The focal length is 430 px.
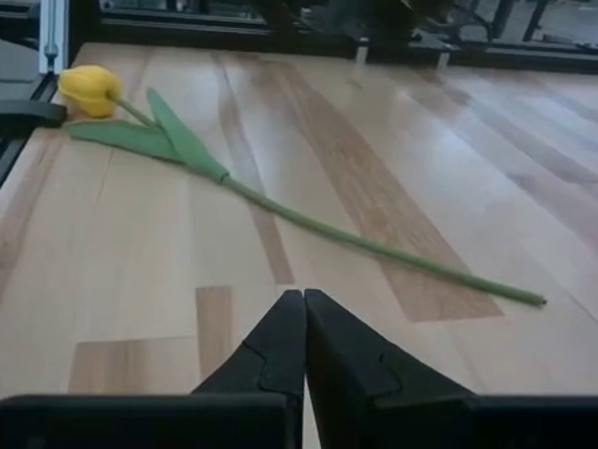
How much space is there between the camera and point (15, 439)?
0.034 meters

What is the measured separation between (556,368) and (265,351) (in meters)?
0.154

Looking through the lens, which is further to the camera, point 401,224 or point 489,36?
point 489,36

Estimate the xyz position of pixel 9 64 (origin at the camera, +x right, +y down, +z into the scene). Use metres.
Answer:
(-1.796, -0.996, 2.540)

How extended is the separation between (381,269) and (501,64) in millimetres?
493

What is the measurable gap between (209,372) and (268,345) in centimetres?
8.5

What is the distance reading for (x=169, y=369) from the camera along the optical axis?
0.146 metres

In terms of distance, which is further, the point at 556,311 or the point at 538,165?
the point at 538,165

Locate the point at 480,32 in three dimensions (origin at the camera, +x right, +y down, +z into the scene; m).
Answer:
(0.254, -0.271, 0.637)

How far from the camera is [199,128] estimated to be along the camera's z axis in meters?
0.308

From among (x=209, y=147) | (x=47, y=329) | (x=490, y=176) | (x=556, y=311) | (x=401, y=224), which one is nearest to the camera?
(x=47, y=329)

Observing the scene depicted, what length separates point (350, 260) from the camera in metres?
0.212

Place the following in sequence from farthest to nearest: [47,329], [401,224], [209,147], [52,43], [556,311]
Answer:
[52,43] > [209,147] > [401,224] > [556,311] > [47,329]

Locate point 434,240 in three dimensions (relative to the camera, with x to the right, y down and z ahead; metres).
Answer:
(0.072, 0.009, 0.237)

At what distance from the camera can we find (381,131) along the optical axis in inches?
13.86

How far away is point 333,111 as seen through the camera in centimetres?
37.4

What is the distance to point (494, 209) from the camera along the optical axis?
0.902 feet

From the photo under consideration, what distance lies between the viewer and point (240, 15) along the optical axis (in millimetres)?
518

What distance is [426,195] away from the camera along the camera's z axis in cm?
27.8

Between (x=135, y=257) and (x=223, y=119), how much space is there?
16.9cm

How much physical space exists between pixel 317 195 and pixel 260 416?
22.5 cm

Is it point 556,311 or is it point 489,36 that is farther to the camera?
point 489,36

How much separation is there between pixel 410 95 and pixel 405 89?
0.045 ft
